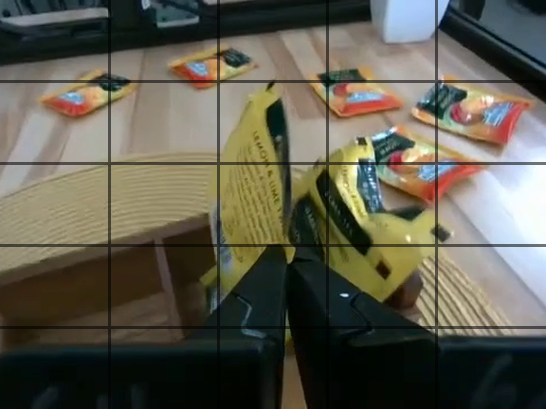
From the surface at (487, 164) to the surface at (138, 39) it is 15.3 in.
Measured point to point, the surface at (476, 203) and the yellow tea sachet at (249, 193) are 7.3 in apart.
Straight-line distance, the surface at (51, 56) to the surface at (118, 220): 12.0 in.
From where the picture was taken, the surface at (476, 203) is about 9.4 in away.
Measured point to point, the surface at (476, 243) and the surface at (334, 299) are 7.1 in apart.
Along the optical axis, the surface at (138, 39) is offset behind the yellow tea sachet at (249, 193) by 12.3 in.
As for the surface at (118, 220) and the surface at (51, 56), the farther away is the surface at (51, 56).
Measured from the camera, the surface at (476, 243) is 8.6 in away.
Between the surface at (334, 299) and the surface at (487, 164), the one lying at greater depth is the surface at (487, 164).
